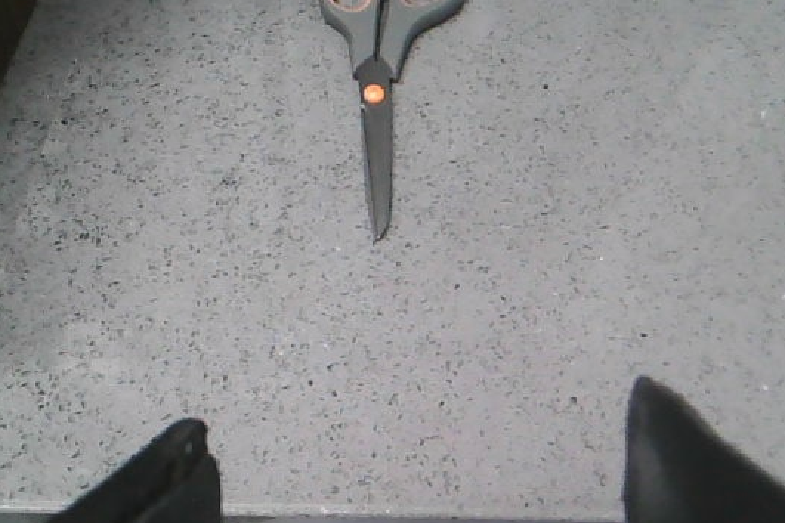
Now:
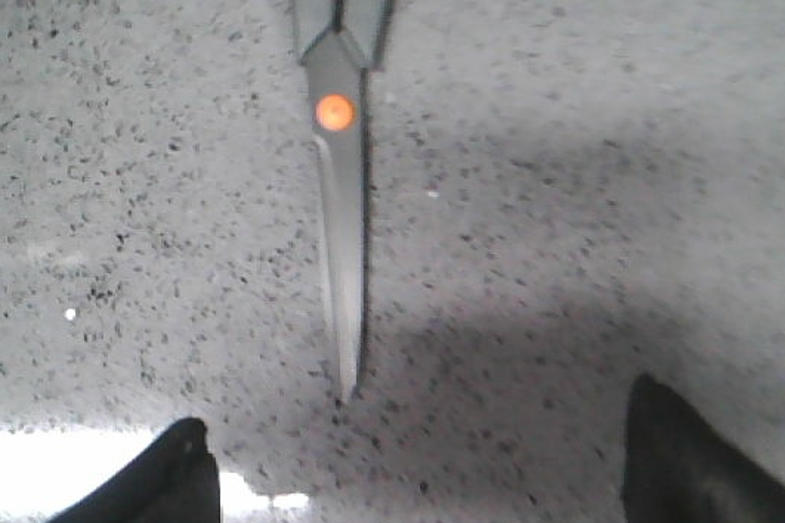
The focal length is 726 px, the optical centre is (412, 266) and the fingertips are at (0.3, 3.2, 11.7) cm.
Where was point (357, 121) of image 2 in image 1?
[387, 97]
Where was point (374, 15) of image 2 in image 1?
[398, 53]
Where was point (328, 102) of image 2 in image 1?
[370, 87]
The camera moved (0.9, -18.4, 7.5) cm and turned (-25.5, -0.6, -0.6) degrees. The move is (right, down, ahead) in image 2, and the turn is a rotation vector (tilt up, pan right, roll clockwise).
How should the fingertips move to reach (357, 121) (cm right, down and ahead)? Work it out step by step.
In image 1: (387, 97)
Lens distortion: small
With the camera's turn undone = (387, 97) rotated by (25.5, 0.6, 0.6) degrees = (394, -314)
Shift in y = -314 - 121 = -435 px
Pixels from centre = -314 - 266 = -580 px
Depth = (focal length × move down - pixels from centre × move ahead) / shift = (726 × (-18.4) - (-580) × 7.5) / (-435) = (-13358.4 - (-4350)) / (-435) = -9008.4 / (-435) = 20.7 cm
Right of the camera = (x - centre x) × depth / focal length = (357 - 412) × 20.7 / 726 = -1.6 cm
Down from the camera = (y - centre y) × depth / focal length = (121 - 266) × 20.7 / 726 = -4.1 cm
Offset = (right, down, depth) - fingertips = (-1.6, -4.1, 20.7) - (0.3, 3.2, 11.7) = (-1.9, -7.3, 9.0) cm
Would the fingertips close on that exact spot? no
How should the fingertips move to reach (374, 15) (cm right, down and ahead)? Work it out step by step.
In image 1: (398, 53)
Lens distortion: small
With the camera's turn undone = (398, 53) rotated by (25.5, 0.6, 0.6) degrees = (408, -384)
Shift in y = -384 - 15 = -399 px
Pixels from centre = -384 - 266 = -650 px
Depth = (focal length × move down - pixels from centre × move ahead) / shift = (726 × (-18.4) - (-650) × 7.5) / (-399) = (-13358.4 - (-4875)) / (-399) = -8483.4 / (-399) = 21.3 cm
Right of the camera = (x - centre x) × depth / focal length = (374 - 412) × 21.3 / 726 = -1.1 cm
Down from the camera = (y - centre y) × depth / focal length = (15 - 266) × 21.3 / 726 = -7.4 cm
Offset = (right, down, depth) - fingertips = (-1.1, -7.4, 21.3) - (0.3, 3.2, 11.7) = (-1.4, -10.6, 9.6) cm
Would the fingertips close on that exact spot? no
